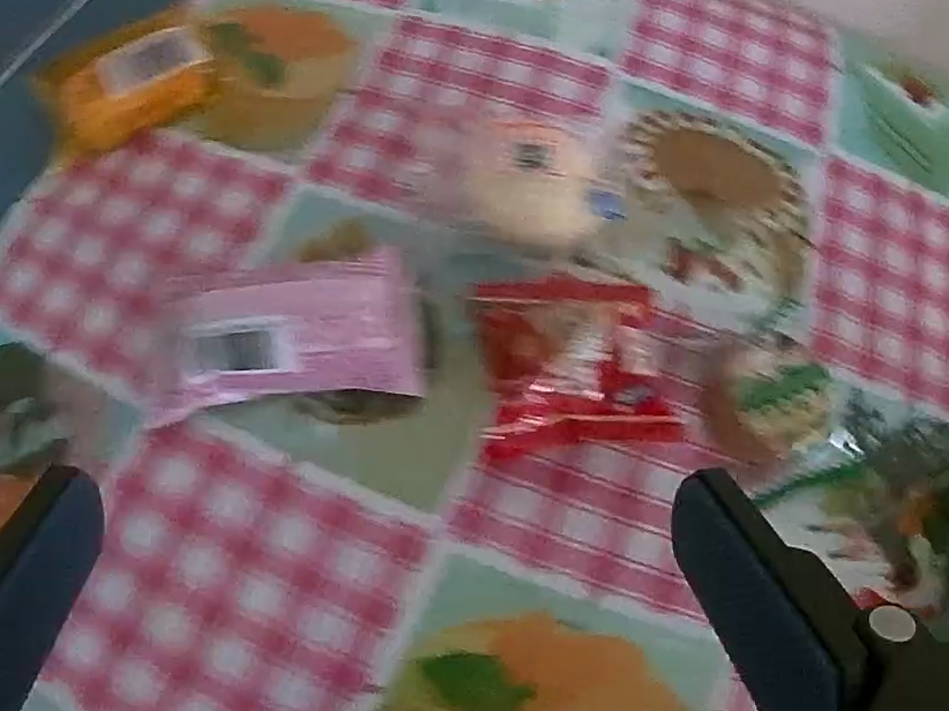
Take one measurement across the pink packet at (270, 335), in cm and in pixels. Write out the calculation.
Actual size ~ 9.2 cm
Edges: (167, 347), (416, 320)
Apparent size = sqrt((416 - 167)**2 + (347 - 320)**2) = 250 px
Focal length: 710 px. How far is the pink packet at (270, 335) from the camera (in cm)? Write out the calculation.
Depth = focal length * actual size / apparent size = 710 * 9.2 / 250 = 26.1 cm
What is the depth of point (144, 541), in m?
0.242
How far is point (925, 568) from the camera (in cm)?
21.0
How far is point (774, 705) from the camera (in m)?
0.067
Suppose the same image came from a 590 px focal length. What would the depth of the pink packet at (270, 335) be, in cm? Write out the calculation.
Depth = focal length * actual size / apparent size = 590 * 9.2 / 250 = 21.7 cm
